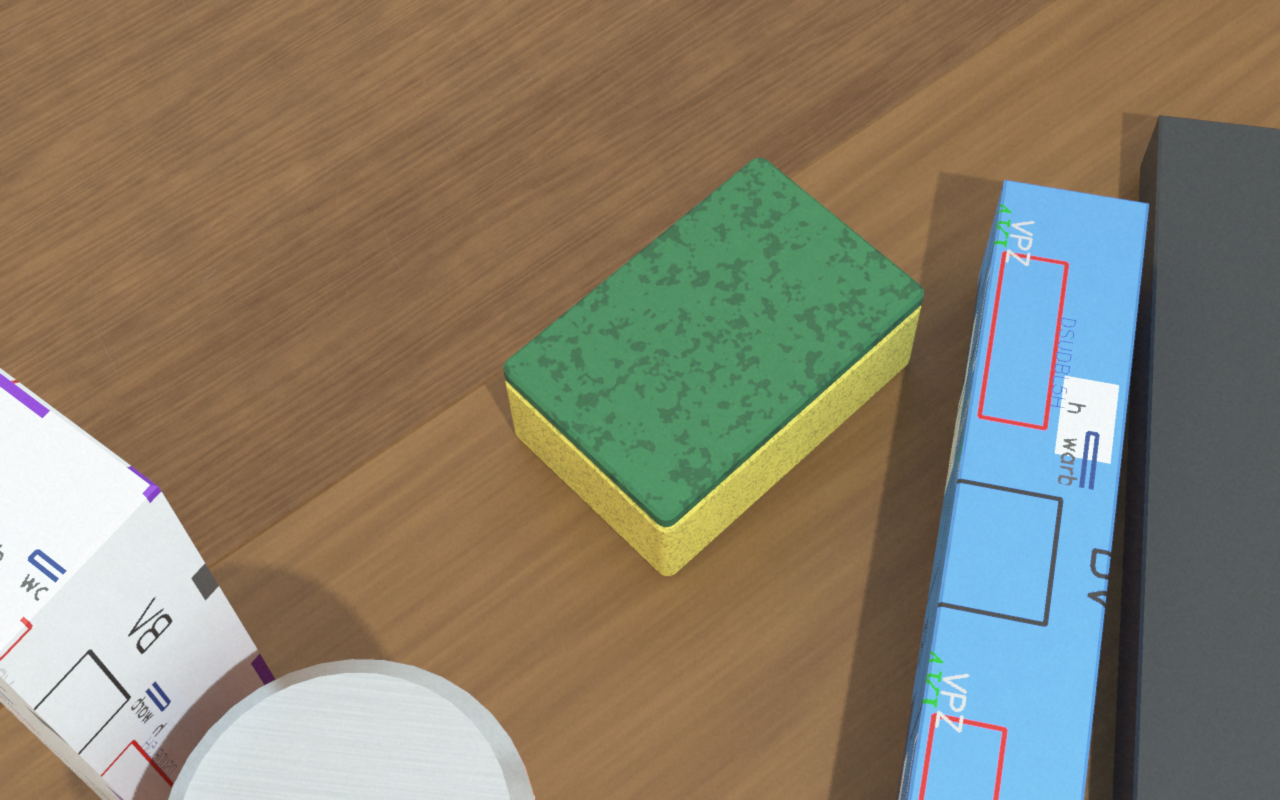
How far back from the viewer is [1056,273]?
0.446 m

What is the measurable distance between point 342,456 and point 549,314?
0.656 ft

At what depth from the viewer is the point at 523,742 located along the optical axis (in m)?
0.441

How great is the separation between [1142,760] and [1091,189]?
0.176 metres

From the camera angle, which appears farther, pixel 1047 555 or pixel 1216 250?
pixel 1216 250

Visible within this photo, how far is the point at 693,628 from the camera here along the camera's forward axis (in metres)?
0.454

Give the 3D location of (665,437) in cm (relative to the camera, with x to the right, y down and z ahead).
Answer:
(0.6, 0.9, 43.8)

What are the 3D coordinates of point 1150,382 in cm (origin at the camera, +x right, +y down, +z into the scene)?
(12.9, -0.4, 45.5)

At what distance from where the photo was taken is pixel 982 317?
0.442 metres

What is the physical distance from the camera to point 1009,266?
44.7cm

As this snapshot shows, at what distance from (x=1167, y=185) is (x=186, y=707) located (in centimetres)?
29.1

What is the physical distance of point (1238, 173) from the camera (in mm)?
484

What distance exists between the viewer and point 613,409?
0.442m

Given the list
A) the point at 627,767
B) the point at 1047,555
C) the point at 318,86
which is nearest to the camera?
the point at 1047,555

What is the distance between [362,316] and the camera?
144.5cm

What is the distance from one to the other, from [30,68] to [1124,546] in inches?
52.46

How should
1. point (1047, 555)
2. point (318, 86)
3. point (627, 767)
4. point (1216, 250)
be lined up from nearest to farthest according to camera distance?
1. point (1047, 555)
2. point (627, 767)
3. point (1216, 250)
4. point (318, 86)

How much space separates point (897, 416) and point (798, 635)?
6.8cm

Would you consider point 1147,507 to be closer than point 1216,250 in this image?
Yes

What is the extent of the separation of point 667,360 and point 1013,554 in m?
0.098

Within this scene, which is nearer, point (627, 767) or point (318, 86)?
point (627, 767)

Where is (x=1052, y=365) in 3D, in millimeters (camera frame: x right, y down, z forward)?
(99, -8, 433)

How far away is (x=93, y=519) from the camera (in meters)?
0.285
